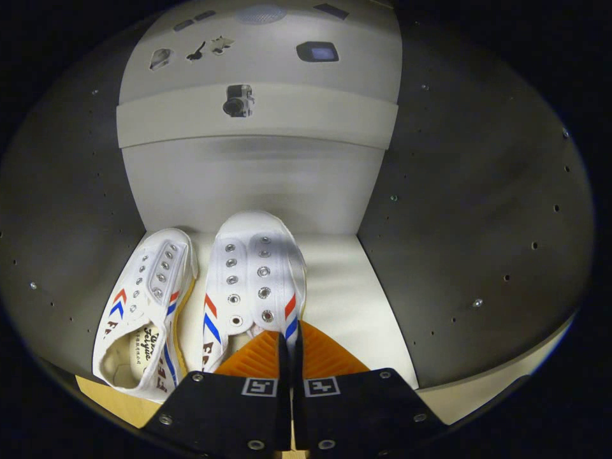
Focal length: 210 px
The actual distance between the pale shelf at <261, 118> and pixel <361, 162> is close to 5.3 inches.
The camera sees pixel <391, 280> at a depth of 8.9 inches.
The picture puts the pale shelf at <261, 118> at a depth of 7.7 inches.
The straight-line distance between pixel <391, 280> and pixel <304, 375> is 7.3 inches.
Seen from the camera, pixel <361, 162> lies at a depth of 9.7 inches.
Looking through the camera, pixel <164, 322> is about 4.7 inches away.
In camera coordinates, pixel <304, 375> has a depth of 2.8 inches.
